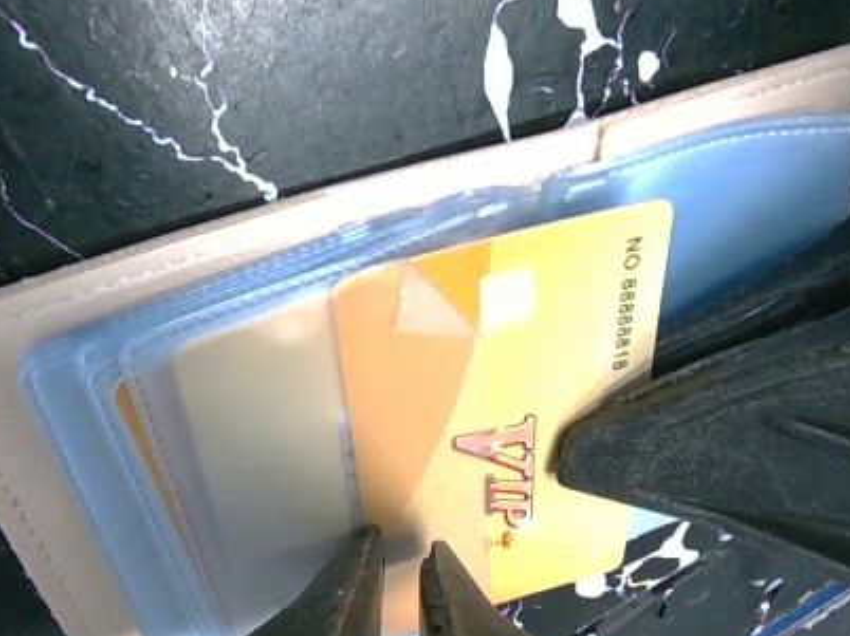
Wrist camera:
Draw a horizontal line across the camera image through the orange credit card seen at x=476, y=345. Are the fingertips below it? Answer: Yes.
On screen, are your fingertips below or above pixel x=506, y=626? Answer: Above.
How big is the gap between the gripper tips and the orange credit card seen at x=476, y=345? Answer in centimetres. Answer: Roughly 4 centimeters.
